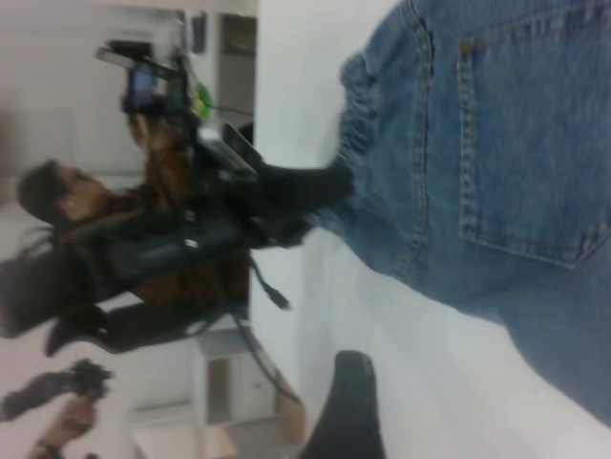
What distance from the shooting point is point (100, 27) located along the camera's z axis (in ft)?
9.41

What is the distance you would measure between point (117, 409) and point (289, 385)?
8.858ft

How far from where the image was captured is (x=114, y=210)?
194.4cm

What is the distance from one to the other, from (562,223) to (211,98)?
1.37m

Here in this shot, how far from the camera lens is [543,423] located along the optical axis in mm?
310

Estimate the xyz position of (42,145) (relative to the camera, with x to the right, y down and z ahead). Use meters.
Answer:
(-1.272, -0.438, 2.892)

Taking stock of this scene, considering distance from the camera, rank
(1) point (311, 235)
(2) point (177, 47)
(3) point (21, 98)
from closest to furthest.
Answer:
(1) point (311, 235)
(2) point (177, 47)
(3) point (21, 98)

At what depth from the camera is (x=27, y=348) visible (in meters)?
2.86

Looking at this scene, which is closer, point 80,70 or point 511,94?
point 511,94

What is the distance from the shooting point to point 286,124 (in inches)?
26.22

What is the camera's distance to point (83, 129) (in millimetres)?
2951

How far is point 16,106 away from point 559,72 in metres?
3.00

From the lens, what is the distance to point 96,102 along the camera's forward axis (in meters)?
2.95

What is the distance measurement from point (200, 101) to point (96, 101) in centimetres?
156.5

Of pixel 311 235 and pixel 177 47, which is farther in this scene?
pixel 177 47

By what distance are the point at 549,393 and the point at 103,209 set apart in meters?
1.81

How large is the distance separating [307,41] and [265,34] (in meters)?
0.14

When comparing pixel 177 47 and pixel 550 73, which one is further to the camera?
pixel 177 47

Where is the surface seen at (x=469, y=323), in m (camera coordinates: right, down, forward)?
(0.106, 0.056, 0.366)

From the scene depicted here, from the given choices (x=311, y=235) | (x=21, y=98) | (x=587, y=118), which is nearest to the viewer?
(x=587, y=118)

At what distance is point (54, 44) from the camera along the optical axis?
2810 mm

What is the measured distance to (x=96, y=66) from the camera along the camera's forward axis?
2906 mm

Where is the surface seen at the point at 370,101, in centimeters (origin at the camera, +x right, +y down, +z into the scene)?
(4.8, -9.1, 39.8)
